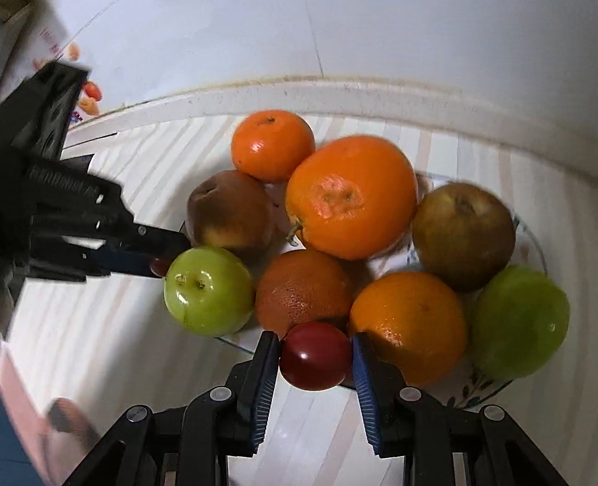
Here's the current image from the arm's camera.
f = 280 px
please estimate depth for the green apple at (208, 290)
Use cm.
13.9
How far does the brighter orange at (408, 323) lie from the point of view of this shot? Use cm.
11.9
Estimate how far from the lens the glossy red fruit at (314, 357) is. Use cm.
10.2
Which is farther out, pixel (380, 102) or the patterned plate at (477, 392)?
pixel (380, 102)
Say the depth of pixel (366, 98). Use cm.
26.5
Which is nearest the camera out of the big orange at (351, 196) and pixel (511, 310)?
pixel (511, 310)
